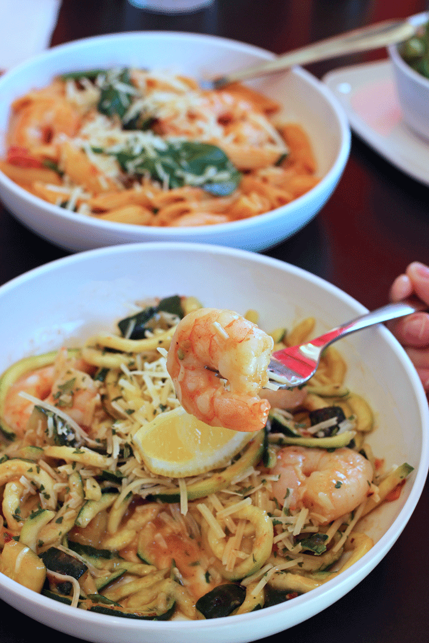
<question>Is the silver fork at (x=323, y=50) nearer to the point the photo was taken from than the lemon wedge? (yes/no)</question>
<answer>No</answer>
<question>What distance is point (x=124, y=447) from the camera at? No need to be exact. Don't use digits.</question>
<answer>Forty-three centimetres</answer>
<question>i need the depth for the green basil leaf at (x=116, y=93)
No need to be exact. Don't use digits.</question>
<answer>Sixty-nine centimetres</answer>
